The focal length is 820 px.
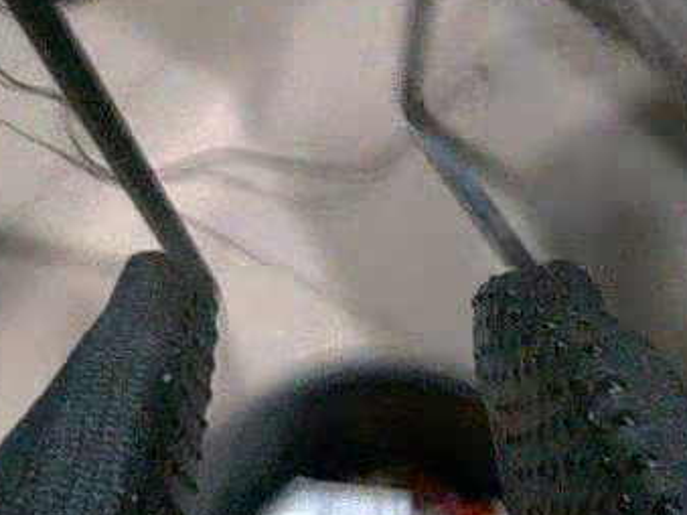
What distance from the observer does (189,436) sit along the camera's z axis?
7.3 centimetres

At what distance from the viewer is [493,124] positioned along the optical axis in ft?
3.030

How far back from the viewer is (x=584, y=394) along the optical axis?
74 millimetres

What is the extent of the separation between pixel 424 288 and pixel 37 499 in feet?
2.531

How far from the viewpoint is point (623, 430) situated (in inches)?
2.72

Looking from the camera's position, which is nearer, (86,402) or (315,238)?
(86,402)

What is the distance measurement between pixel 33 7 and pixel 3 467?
477 millimetres

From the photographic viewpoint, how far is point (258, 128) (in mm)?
941

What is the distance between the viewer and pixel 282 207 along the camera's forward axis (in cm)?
88.4

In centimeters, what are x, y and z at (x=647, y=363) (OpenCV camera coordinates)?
(2.8, 1.0, 7.7)

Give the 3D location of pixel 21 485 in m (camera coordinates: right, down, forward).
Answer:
(-0.024, 0.017, 0.061)

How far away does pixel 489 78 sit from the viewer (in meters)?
0.959

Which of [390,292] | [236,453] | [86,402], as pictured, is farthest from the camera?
[390,292]

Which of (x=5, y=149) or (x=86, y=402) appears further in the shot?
(x=5, y=149)

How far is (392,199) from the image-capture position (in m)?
0.876

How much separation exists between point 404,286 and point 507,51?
0.342 metres

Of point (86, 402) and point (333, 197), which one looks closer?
point (86, 402)

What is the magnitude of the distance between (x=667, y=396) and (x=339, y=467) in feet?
1.869

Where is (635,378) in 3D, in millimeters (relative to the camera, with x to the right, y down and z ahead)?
(26, 11, 74)

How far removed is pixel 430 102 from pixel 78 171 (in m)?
0.415

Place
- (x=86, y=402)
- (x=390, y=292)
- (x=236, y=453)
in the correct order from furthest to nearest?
(x=390, y=292)
(x=236, y=453)
(x=86, y=402)

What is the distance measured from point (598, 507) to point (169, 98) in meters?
0.966

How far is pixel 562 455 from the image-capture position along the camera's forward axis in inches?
3.06
